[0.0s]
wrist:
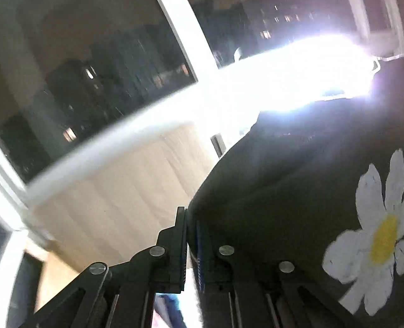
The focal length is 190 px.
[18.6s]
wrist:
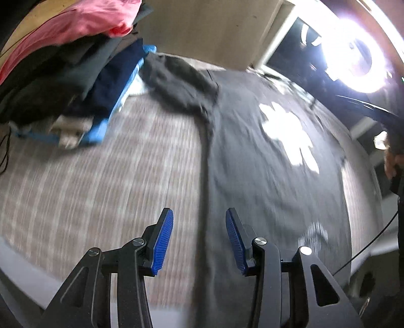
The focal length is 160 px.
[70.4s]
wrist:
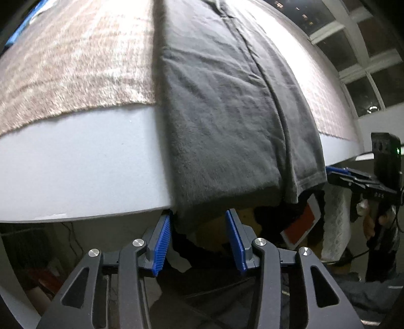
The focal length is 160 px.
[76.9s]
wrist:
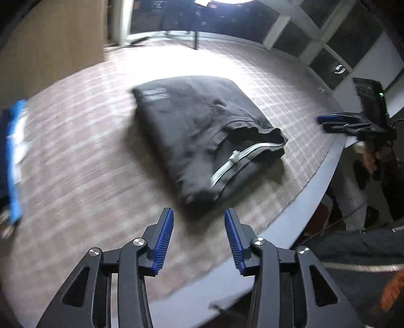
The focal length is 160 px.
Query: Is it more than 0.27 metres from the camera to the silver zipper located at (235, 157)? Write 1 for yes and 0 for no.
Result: 0
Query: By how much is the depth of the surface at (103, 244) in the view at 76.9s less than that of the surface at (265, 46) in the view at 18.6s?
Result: 0.198 metres.
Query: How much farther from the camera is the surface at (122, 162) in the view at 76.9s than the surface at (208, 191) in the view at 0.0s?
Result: 0.101 metres.
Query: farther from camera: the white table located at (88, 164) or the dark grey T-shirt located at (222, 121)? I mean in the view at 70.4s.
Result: The dark grey T-shirt.
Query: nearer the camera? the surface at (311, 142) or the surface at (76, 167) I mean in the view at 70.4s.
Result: The surface at (76, 167).
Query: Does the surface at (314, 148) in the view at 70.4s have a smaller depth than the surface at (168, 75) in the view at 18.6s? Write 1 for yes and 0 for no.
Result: 1
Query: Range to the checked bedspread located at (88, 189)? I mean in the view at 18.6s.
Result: 0.157 metres.
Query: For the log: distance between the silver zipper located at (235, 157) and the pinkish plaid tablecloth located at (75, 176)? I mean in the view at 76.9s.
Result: 0.249 metres.
